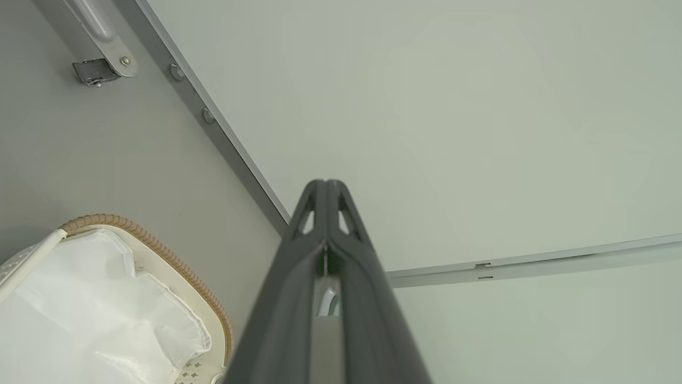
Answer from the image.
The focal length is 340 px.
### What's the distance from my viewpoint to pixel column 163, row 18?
Approx. 53.8 cm.

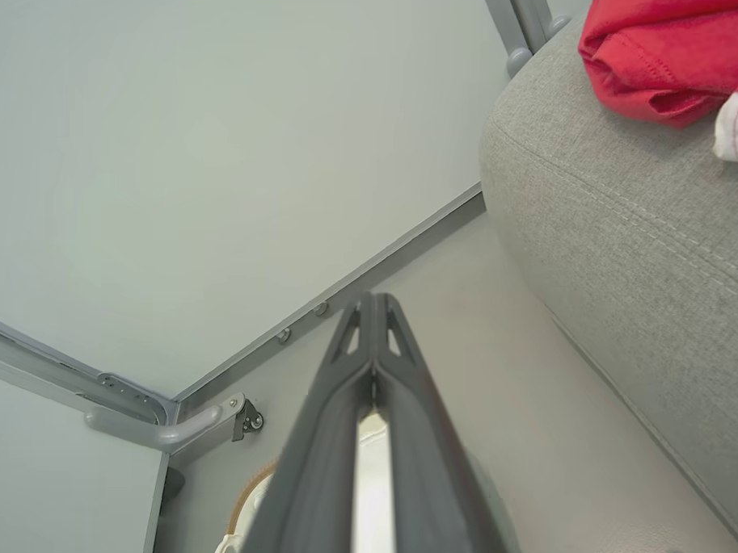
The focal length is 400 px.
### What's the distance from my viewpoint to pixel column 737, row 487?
Approx. 21.1 cm.

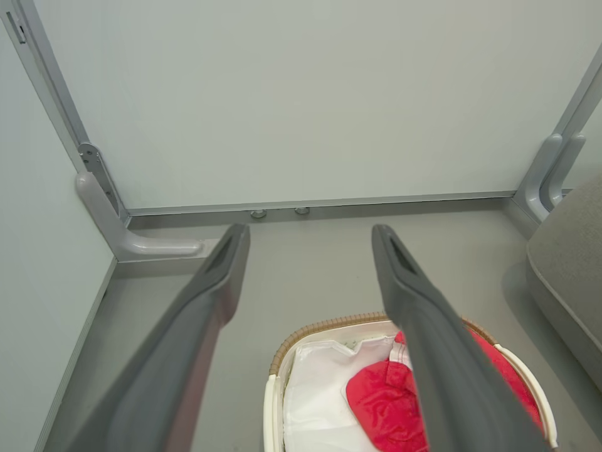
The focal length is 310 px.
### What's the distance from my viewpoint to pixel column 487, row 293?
Approx. 61.5 cm.

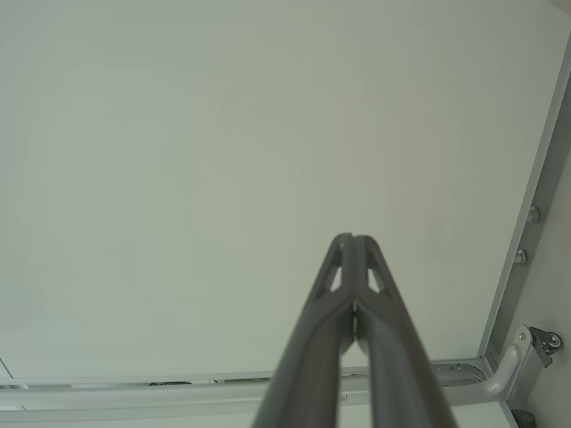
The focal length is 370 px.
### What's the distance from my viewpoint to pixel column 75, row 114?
Approx. 62.7 cm.

